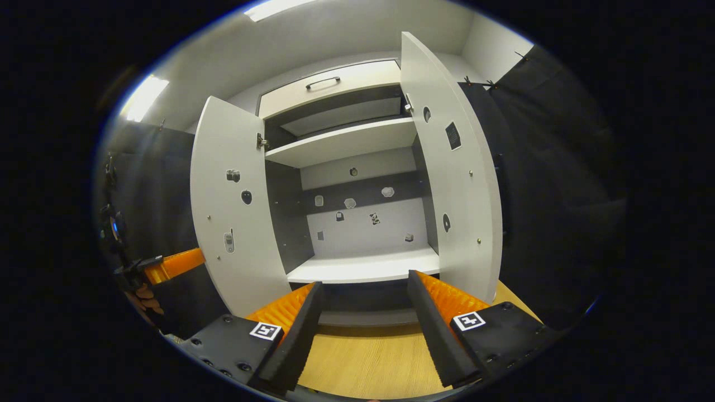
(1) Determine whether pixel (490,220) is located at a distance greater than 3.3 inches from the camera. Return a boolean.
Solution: True
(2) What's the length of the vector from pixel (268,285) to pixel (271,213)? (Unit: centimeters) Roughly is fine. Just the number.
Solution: 26
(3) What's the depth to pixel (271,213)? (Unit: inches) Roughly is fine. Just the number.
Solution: 21
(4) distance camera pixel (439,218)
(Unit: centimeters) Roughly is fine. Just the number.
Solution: 39
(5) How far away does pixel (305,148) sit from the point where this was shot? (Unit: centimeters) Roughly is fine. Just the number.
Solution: 51
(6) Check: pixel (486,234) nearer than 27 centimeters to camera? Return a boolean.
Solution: True
